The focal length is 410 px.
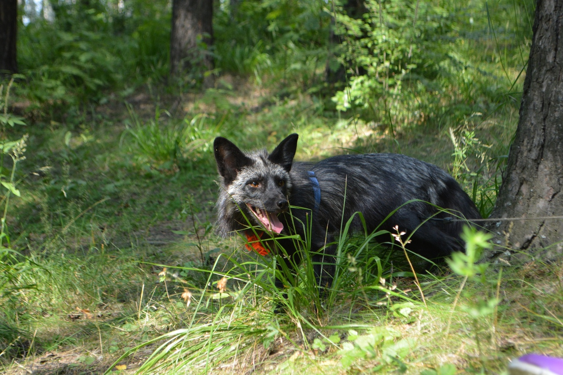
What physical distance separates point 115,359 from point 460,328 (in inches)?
91.0

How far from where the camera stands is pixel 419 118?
6.38 m

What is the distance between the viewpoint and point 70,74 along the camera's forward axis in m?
8.66

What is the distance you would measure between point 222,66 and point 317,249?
7.49m

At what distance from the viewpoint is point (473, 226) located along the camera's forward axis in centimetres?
352

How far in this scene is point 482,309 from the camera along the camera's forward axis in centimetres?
169

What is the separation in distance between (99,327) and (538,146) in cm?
355

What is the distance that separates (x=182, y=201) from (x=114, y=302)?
87.0 inches

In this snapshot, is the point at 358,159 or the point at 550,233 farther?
the point at 358,159

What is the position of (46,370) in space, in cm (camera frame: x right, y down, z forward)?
(-164, 128, 289)

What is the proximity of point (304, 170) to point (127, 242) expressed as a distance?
2.27 metres

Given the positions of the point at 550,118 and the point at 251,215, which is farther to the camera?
the point at 251,215

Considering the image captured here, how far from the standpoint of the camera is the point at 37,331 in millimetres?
3256

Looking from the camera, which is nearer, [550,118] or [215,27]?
[550,118]

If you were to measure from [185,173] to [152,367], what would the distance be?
4.11 meters

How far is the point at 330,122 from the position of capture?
7.33 m

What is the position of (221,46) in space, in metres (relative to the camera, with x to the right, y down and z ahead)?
(-1.50, -3.52, 10.32)

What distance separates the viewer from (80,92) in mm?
8641

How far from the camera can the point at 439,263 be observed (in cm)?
352

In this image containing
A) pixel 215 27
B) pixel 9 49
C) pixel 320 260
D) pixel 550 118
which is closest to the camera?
pixel 550 118

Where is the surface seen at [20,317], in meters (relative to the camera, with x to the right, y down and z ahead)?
(-2.07, 1.04, 3.30)

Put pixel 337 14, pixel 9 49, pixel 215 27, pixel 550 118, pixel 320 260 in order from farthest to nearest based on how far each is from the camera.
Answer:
pixel 215 27 > pixel 9 49 > pixel 337 14 > pixel 320 260 > pixel 550 118

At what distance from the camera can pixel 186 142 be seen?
6918mm
